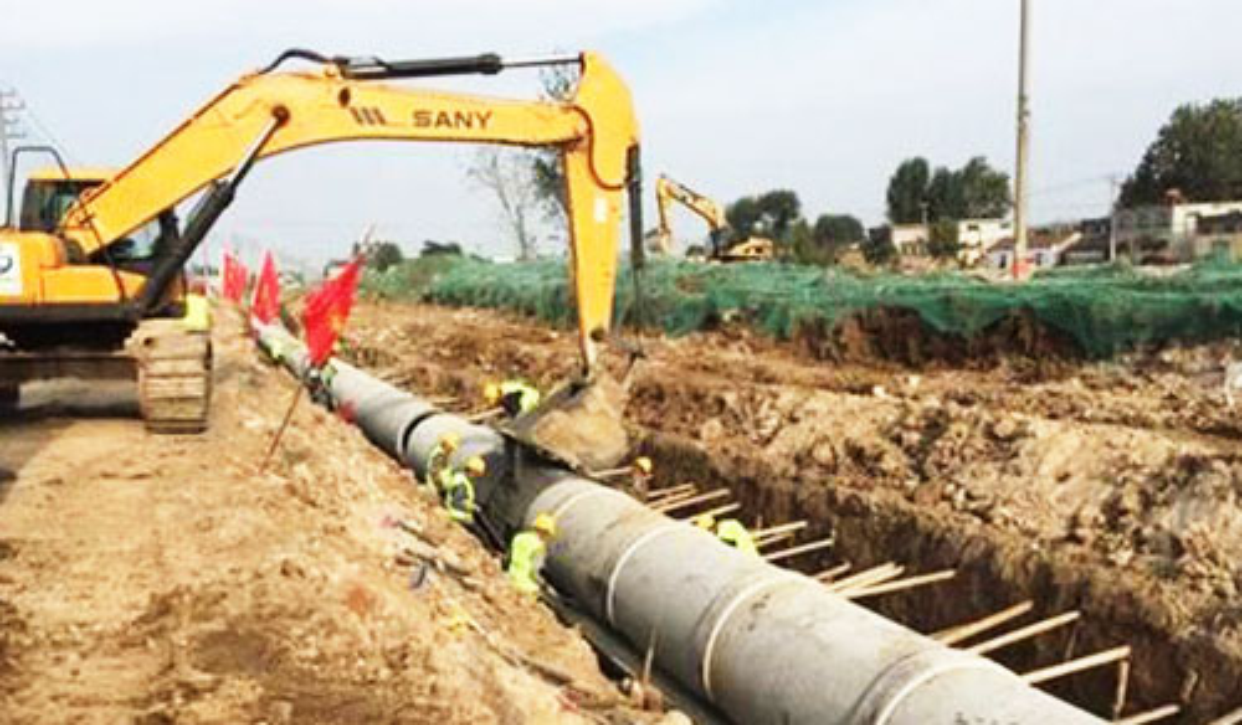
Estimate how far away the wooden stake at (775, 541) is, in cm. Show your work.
Edges: (756, 544), (794, 536)
Real size ≈ 35.8 cm
Size in pixels = √((794 - 756)² + (544 - 536)²) = 39 px
Focal length ≈ 1310 px
Depth = focal length × real size / size in pixels = 1310 × 35.8 / 39 = 1202.5 cm
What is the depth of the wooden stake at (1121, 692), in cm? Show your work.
Edges: (1124, 659), (1118, 718)
Real size ≈ 38.1 cm
Size in pixels = √((1124 - 1118)² + (718 - 659)²) = 59 px
Depth = focal length × real size / size in pixels = 1310 × 38.1 / 59 = 845.9 cm
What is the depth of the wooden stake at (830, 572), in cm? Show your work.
Edges: (815, 579), (851, 565)
Real size ≈ 30.8 cm
Size in pixels = √((851 - 815)² + (579 - 565)²) = 39 px
Depth = focal length × real size / size in pixels = 1310 × 30.8 / 39 = 1034.6 cm
